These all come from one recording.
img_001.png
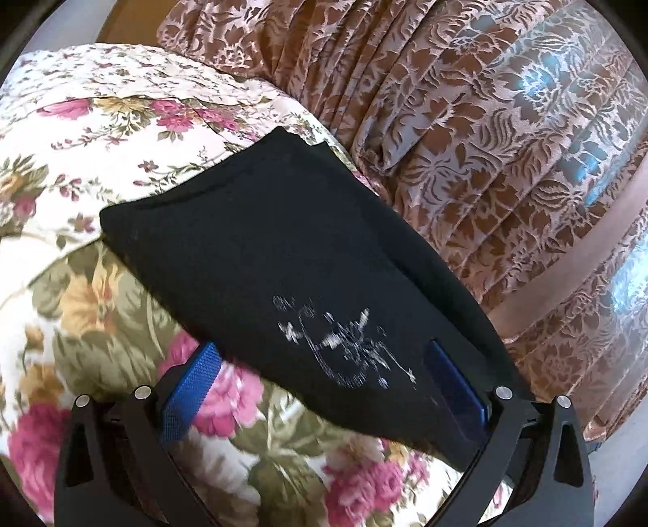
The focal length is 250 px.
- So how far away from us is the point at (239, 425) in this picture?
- 9 cm
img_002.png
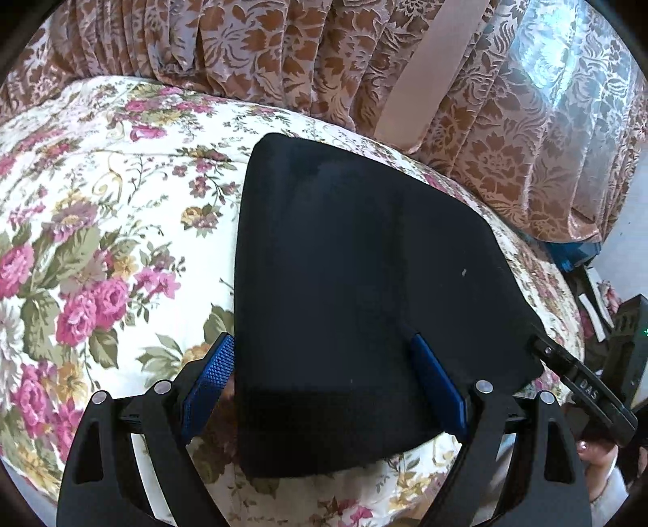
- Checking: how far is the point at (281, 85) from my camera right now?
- 41 cm
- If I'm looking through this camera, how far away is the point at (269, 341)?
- 11 cm
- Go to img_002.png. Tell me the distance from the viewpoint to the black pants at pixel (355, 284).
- 14 cm
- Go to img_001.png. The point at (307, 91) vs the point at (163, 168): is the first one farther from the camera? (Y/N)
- Y
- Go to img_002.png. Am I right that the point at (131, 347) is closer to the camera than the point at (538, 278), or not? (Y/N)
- Y
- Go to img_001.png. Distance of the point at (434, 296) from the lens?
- 28 cm
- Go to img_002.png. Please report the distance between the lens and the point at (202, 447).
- 9 cm
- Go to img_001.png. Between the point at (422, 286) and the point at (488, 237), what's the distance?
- 33 cm
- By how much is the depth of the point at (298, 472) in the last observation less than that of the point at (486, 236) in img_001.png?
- 36 cm
